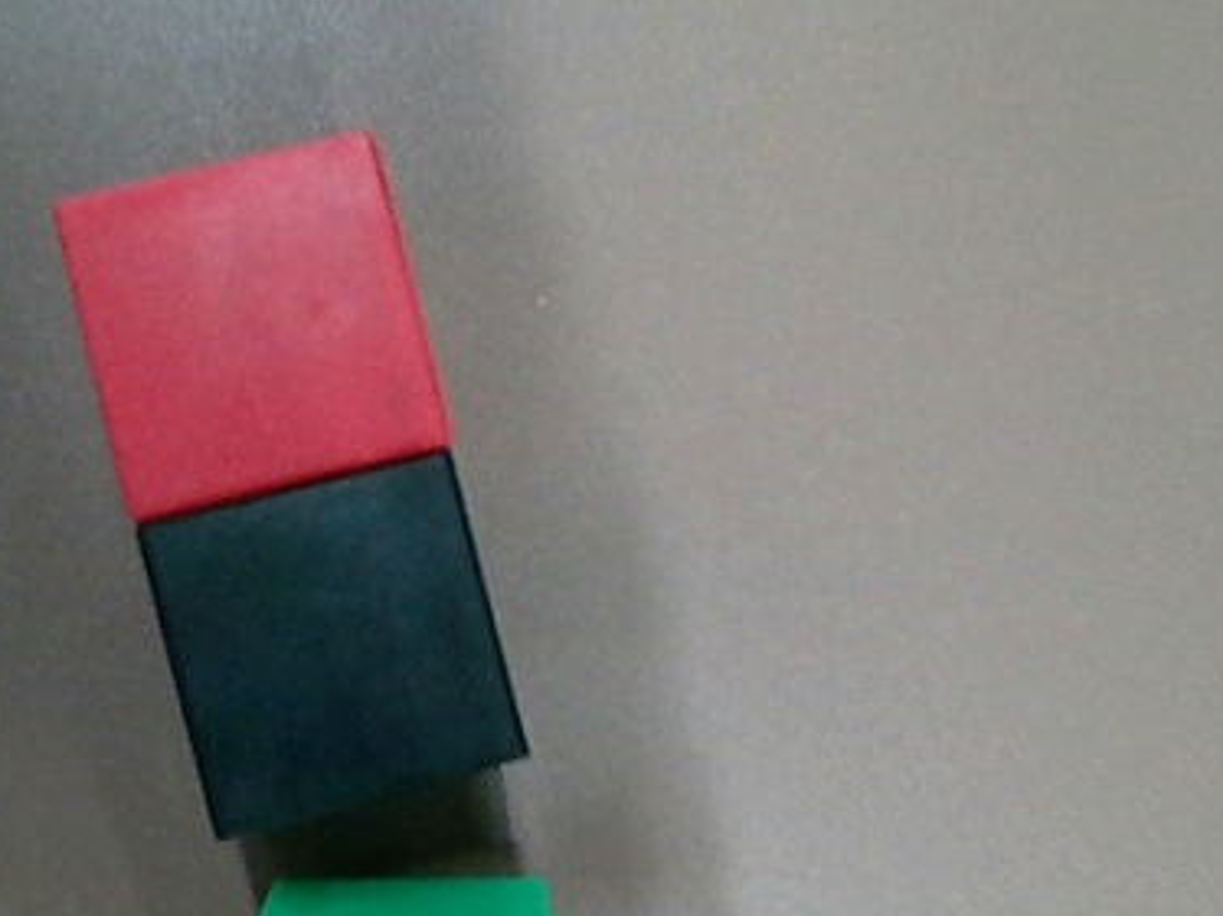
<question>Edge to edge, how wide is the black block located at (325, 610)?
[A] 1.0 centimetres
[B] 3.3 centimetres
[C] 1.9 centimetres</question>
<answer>[B] 3.3 centimetres</answer>
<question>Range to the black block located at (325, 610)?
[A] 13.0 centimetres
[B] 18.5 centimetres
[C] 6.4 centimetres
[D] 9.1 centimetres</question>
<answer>[A] 13.0 centimetres</answer>
